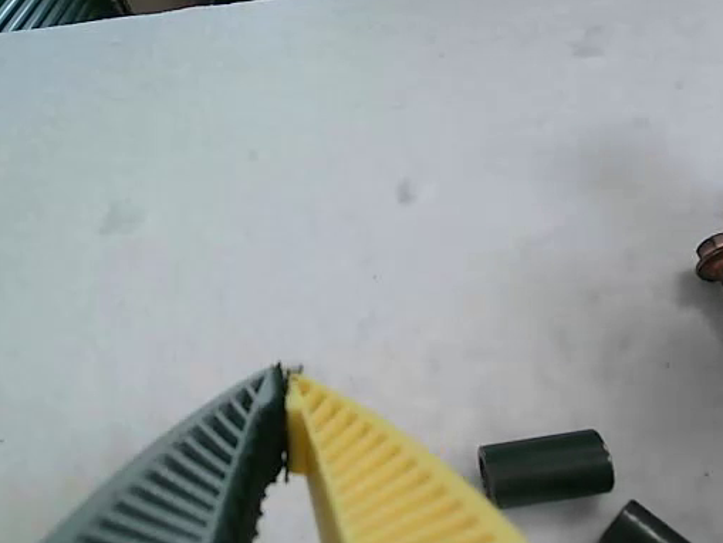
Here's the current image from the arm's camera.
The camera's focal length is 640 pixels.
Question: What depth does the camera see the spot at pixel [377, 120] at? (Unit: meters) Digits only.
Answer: 0.345

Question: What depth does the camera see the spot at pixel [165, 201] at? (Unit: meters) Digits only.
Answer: 0.320

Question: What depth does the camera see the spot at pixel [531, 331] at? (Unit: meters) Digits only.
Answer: 0.237

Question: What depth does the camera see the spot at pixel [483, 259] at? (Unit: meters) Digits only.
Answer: 0.264

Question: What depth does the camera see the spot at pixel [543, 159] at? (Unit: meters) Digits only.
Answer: 0.302

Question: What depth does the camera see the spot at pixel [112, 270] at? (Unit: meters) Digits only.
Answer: 0.293

